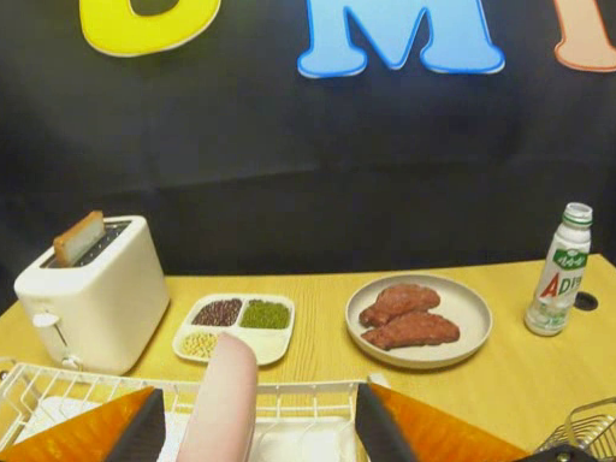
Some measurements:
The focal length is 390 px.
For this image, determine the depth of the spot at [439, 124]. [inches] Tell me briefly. In camera coordinates, the spot at [439, 124] has a depth of 24.8 inches.
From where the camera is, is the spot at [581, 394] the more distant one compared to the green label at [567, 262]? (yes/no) no
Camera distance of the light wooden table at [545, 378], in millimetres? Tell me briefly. From the lens, the light wooden table at [545, 378] is about 371 millimetres away.
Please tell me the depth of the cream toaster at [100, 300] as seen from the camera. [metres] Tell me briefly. In camera coordinates, the cream toaster at [100, 300] has a depth of 0.390 metres.
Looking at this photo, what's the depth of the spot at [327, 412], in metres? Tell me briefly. Looking through the camera, the spot at [327, 412] is about 0.361 metres away.
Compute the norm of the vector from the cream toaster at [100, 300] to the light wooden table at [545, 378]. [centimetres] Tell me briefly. The cream toaster at [100, 300] and the light wooden table at [545, 378] are 52.4 centimetres apart.
